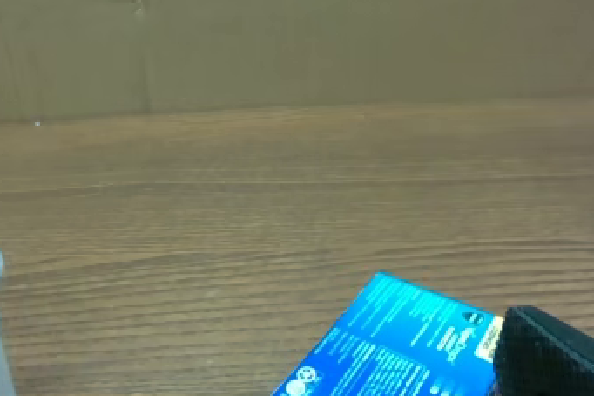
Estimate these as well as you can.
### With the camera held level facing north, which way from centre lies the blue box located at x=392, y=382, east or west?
east

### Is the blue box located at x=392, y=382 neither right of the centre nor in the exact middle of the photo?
no

